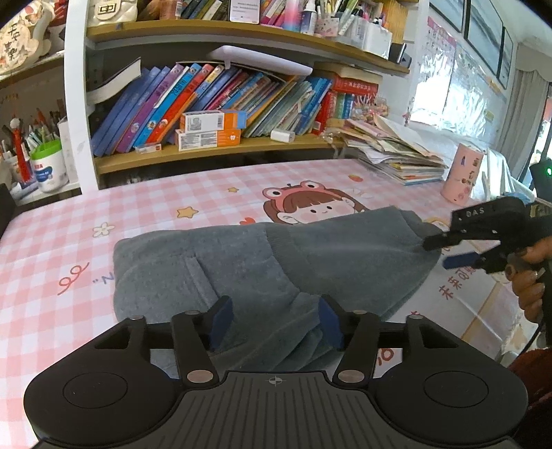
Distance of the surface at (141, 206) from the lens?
I'd estimate 15.3in.

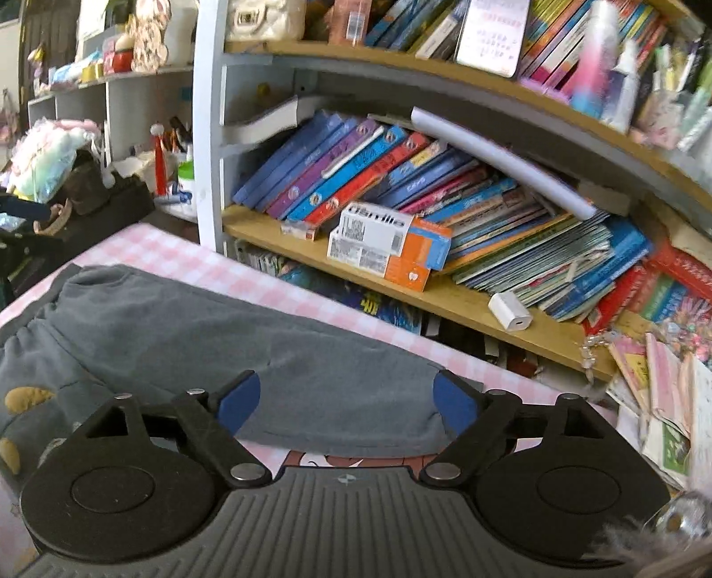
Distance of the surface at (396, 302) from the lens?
I'd estimate 21.9in.

